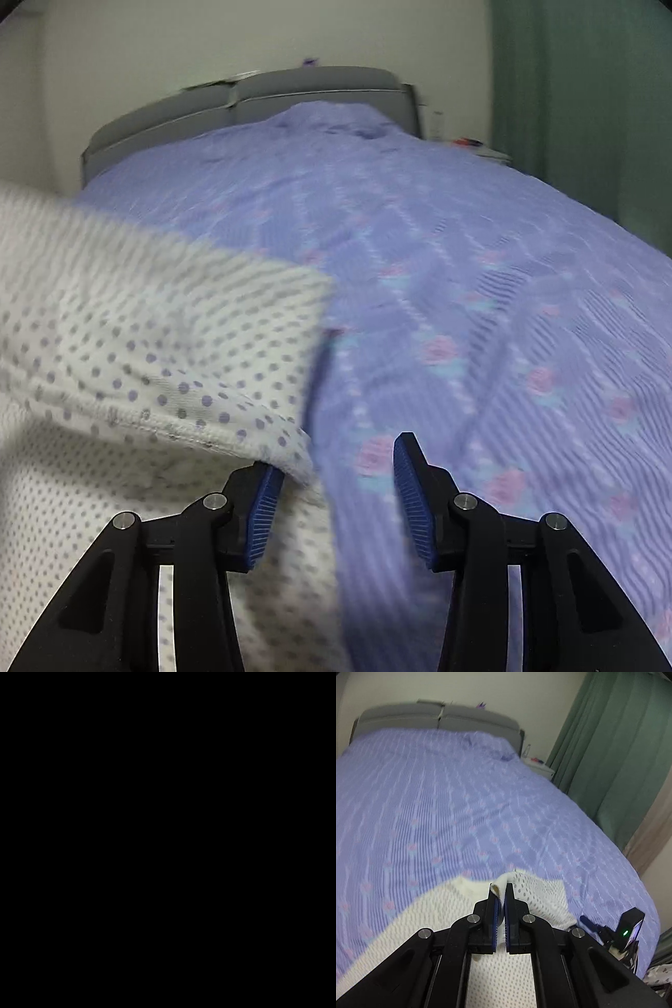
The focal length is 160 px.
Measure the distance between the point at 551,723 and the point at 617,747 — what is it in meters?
1.023

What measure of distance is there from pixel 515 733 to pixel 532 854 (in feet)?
5.495

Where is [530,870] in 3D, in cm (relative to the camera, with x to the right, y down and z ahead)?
(6.6, 7.4, 38.1)

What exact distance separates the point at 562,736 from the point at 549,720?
29.0 cm

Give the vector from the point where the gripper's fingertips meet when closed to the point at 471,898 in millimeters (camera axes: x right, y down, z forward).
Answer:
(-55, 66, 144)

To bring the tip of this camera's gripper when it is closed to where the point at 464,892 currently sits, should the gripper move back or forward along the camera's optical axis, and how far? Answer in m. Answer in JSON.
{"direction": "forward", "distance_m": 0.145}

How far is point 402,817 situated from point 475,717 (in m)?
1.519

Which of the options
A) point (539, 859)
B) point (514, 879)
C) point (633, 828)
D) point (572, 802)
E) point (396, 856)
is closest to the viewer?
point (514, 879)

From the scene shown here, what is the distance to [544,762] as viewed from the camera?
2.191 m

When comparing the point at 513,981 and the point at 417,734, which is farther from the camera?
the point at 417,734

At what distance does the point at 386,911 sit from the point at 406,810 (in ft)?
0.944

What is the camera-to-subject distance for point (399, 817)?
35.6 cm

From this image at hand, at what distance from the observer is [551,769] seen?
206.2cm

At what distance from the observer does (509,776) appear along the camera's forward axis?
32.37 inches

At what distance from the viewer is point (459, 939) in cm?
5.7

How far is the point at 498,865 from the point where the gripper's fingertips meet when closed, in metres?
0.226

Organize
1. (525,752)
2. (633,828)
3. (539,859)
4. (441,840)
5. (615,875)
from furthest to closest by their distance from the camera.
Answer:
(525,752)
(633,828)
(615,875)
(539,859)
(441,840)

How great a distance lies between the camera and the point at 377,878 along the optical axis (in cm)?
22.8

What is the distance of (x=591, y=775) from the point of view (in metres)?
1.498

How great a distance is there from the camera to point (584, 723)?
1.391 meters

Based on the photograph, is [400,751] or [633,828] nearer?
[400,751]

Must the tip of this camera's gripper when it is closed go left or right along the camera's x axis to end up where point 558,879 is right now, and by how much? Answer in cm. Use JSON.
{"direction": "right", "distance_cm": 14.5}

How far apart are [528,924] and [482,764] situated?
928 millimetres

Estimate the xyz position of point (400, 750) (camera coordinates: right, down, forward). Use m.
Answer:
(-0.653, -0.586, 0.738)

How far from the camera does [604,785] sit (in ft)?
4.482

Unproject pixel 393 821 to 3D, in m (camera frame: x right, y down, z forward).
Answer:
(-0.285, -0.052, 0.339)

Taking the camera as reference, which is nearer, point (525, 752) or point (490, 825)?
point (490, 825)
